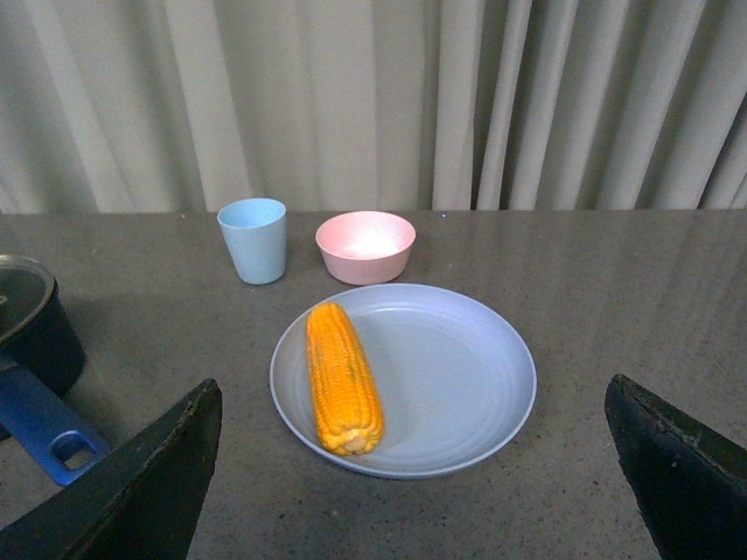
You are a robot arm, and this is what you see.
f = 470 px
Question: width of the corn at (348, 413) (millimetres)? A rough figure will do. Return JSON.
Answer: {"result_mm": 49}

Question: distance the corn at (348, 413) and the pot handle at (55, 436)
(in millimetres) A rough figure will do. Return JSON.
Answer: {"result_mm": 177}

